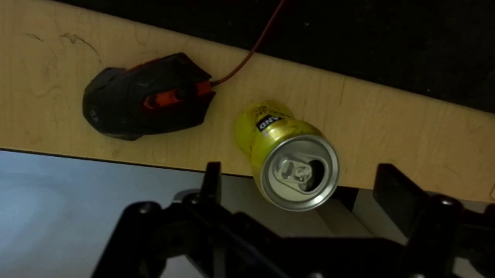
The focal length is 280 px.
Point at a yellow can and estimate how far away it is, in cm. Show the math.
Location: (284, 154)
Edge pixels: (252, 171), (324, 137)
Size in pixels = √((324 − 252)² + (171 − 137)²) = 80 px
Actual size ≈ 5.0 cm
Depth = focal length × actual size ÷ size in pixels = 280 × 5.0 ÷ 80 = 17.5 cm
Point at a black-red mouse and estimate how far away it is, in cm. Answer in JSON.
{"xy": [151, 100], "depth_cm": 22.7}
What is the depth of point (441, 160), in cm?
33.4
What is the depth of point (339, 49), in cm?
27.3
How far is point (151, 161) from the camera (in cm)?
27.8
